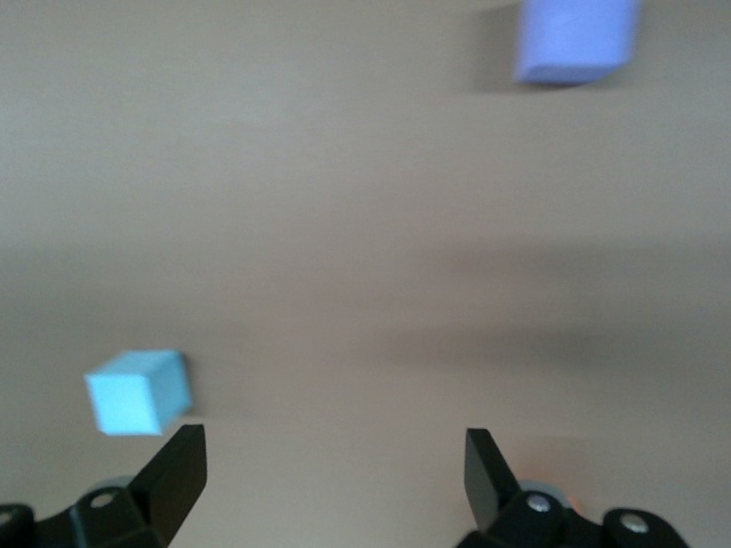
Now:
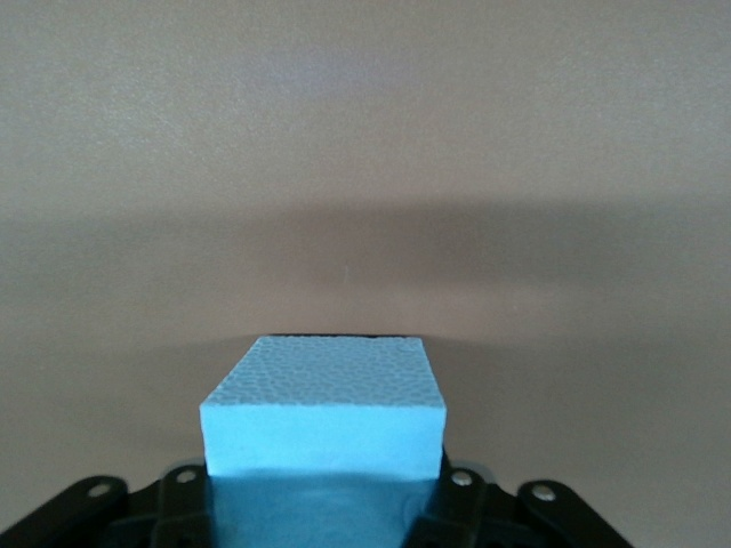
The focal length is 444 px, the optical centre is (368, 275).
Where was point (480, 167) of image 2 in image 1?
[613, 179]
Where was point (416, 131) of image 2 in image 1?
[586, 165]
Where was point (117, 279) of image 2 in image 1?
[451, 225]
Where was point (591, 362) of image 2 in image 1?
[661, 267]
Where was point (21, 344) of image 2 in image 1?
[404, 253]
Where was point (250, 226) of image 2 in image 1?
[512, 204]
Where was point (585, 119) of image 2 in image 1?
[661, 159]
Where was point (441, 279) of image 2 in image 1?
[593, 227]
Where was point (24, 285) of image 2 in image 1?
[411, 228]
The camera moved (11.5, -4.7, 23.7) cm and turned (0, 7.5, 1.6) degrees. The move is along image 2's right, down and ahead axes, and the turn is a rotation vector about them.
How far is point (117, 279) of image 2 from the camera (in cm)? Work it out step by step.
Same point in image 1: (451, 225)
Lens distortion: small
Corrected for the turn = (451, 225) rotated by (0, -7.5, -1.6) degrees = (391, 224)
Shift in x = 391 − 117 = 274 px
Pixels from centre = 391 − 368 = 23 px
Depth = (focal length × move right − pixels from centre × move ahead) ÷ shift = (444 × 11.5 − 23 × 23.7) ÷ 274 = (5106 − 545.1) ÷ 274 = 4560.9 ÷ 274 = 16.6 cm
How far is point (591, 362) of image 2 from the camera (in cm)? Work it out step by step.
Same point in image 1: (661, 267)
Lens distortion: small
Corrected for the turn = (661, 267) rotated by (0, -7.5, -1.6) degrees = (584, 261)
Shift in y = 261 − 362 = -101 px
Pixels from centre = 261 − 275 = -14 px
Depth = (focal length × move down − pixels from centre × move ahead) ÷ shift = (444 × (-4.7) − (-14) × 23.7) ÷ (-101) = (-2086.8 − (-331.8)) ÷ (-101) = -1755 ÷ (-101) = 17.4 cm
